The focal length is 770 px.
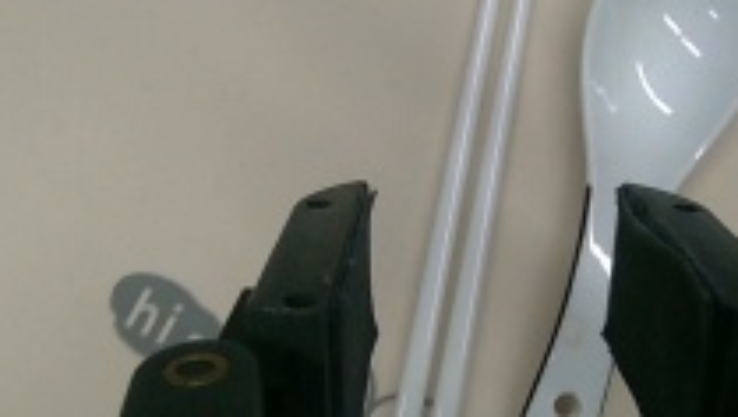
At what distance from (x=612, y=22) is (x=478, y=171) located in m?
0.05

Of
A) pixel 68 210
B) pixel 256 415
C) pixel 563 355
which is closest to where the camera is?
pixel 256 415

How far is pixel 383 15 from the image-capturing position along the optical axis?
0.658ft

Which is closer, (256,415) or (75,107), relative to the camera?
(256,415)

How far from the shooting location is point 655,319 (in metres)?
0.09

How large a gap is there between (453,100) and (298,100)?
3.9cm

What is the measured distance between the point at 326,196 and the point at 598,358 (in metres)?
0.10

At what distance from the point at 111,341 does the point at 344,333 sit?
4.90 inches

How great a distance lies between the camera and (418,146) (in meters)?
0.19

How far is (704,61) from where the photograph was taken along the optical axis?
7.05 inches

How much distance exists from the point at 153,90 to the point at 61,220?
0.130 feet

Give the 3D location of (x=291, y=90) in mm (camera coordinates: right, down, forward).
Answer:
(-19, -30, 198)

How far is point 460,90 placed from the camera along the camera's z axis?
0.20m

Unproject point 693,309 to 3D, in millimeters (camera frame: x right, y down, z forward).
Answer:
(34, 10, 77)

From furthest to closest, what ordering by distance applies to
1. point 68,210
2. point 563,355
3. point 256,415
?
point 68,210, point 563,355, point 256,415

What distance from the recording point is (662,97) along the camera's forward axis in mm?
181

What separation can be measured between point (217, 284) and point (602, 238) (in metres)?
0.09

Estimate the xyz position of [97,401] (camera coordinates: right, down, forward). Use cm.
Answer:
(-6.4, 4.5, 18.5)

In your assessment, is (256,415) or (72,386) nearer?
(256,415)

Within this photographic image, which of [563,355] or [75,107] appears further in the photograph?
[75,107]

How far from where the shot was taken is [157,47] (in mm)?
202

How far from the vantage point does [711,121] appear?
0.588ft

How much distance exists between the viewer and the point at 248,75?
0.20 metres
